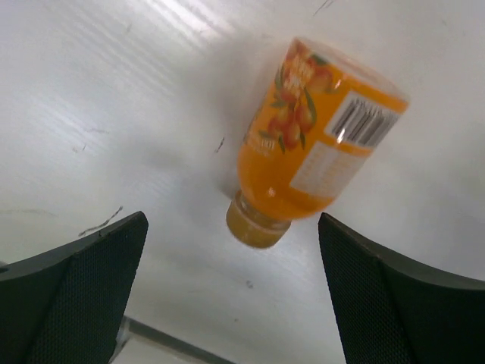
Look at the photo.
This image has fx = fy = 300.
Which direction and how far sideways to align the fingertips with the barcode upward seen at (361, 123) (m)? right 0.057 meters
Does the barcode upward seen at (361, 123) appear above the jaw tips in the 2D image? yes
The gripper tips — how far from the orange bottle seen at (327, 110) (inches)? ~2.7 inches
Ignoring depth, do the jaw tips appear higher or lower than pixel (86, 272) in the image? higher
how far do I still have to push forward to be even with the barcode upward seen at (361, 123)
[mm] ~19 millimeters
